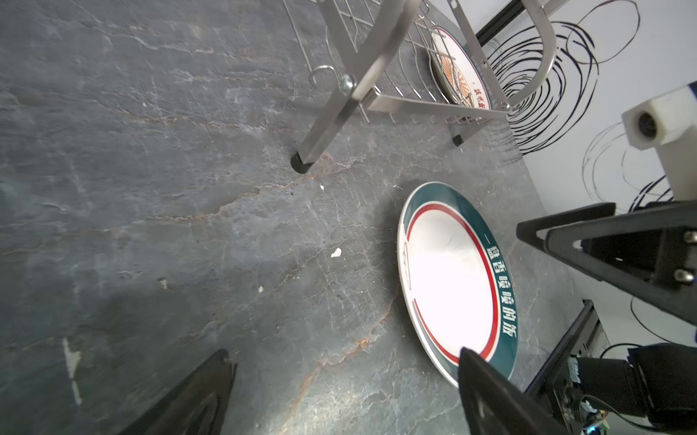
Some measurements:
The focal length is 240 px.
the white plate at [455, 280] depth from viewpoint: 0.280m
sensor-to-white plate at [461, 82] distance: 0.497m
